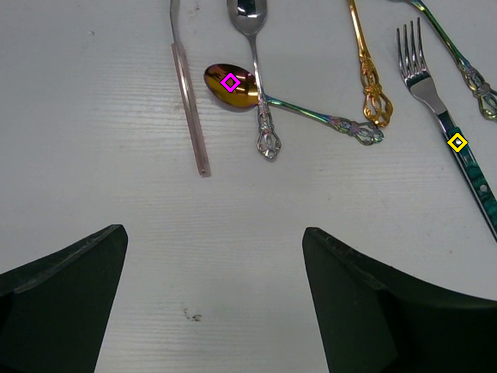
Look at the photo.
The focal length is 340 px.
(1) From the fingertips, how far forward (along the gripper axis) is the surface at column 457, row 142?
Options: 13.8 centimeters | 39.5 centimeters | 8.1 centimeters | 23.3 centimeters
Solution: 13.8 centimeters
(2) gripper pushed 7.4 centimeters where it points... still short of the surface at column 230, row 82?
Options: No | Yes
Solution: Yes
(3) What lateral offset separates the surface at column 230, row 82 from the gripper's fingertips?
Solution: 0.8 centimeters to the right
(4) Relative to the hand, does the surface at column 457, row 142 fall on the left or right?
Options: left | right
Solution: right
